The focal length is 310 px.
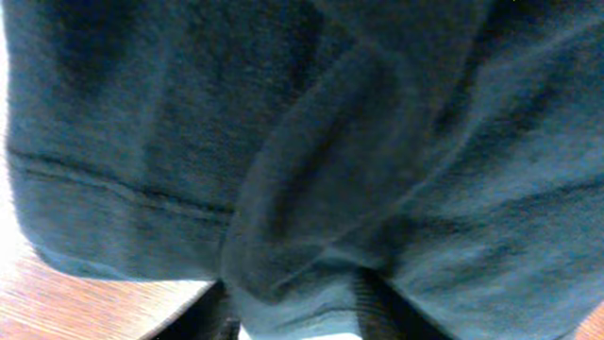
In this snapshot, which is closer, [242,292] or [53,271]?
[242,292]

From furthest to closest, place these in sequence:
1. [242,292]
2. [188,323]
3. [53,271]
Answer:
[53,271] → [242,292] → [188,323]

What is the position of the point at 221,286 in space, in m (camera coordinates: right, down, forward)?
(-0.019, 0.029, 0.076)

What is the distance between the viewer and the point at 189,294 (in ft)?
0.40

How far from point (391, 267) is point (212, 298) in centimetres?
5.1

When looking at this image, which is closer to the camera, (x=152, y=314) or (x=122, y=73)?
(x=122, y=73)

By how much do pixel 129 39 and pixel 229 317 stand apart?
0.07m

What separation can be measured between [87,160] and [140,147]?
14 mm

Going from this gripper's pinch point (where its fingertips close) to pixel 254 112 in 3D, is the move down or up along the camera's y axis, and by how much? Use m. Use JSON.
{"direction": "up", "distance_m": 0.048}

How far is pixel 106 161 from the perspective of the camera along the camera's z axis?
7.7 centimetres

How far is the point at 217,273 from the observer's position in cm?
9.4

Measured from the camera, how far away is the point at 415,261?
3.51 inches

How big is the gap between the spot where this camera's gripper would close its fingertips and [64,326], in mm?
112

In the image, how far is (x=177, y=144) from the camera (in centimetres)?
7.6

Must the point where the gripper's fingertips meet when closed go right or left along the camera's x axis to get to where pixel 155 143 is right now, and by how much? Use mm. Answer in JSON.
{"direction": "left", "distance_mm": 35}

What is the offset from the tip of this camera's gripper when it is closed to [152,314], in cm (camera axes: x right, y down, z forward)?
(-6.1, 2.6, 3.2)

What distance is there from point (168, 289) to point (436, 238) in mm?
100

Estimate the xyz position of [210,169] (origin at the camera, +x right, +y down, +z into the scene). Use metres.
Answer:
(-0.023, 0.000, 0.080)

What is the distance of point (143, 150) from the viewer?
76 mm

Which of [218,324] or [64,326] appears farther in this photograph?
[64,326]

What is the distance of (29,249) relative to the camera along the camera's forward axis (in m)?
0.11

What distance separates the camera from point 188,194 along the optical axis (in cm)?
8.2

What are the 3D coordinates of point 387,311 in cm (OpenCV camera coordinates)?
(1.9, 3.0, 6.5)

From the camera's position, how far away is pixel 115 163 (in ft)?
0.25

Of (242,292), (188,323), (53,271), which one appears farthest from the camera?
(53,271)

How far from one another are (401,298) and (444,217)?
0.03 m

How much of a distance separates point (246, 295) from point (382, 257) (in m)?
0.04
